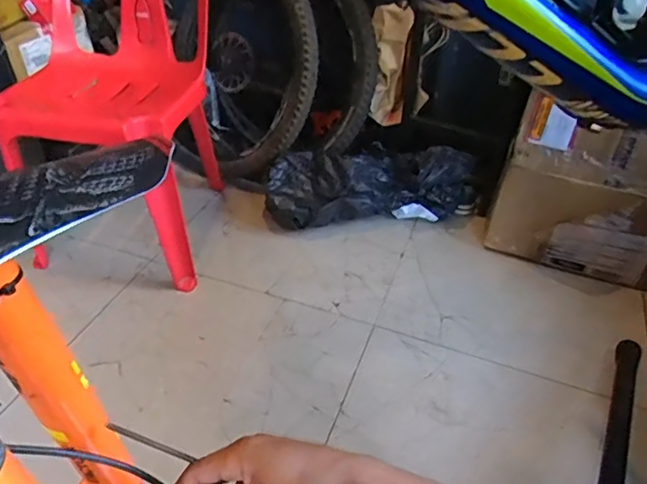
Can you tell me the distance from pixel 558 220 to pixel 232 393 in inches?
35.30

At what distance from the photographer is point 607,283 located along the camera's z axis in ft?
4.324

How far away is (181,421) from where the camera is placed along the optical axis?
40.96 inches

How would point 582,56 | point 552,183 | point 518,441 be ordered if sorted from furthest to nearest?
point 552,183, point 518,441, point 582,56

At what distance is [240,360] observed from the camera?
1130mm

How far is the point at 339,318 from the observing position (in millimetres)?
1223

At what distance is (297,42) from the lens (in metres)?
1.409

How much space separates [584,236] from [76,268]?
125.0cm

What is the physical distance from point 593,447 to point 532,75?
34.98 inches

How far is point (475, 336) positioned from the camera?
1.183 meters

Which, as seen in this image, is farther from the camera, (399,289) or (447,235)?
(447,235)

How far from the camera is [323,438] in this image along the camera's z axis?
3.258 ft

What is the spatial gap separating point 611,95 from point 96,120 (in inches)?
38.29

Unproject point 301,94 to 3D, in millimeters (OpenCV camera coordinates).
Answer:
(-60, -401, 1421)

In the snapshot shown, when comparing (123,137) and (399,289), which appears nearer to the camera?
(123,137)

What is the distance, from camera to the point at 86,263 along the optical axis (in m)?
1.328

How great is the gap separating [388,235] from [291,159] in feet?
1.123

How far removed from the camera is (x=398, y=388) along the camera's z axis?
1.079 metres

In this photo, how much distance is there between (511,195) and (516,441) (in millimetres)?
616

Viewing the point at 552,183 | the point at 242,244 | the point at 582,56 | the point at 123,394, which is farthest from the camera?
the point at 242,244

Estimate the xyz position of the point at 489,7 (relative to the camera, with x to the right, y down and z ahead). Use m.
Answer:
(0.094, -0.133, 0.292)

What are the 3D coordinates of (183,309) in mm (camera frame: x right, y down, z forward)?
(-329, 158, 1246)

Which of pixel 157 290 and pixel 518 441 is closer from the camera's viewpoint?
pixel 518 441
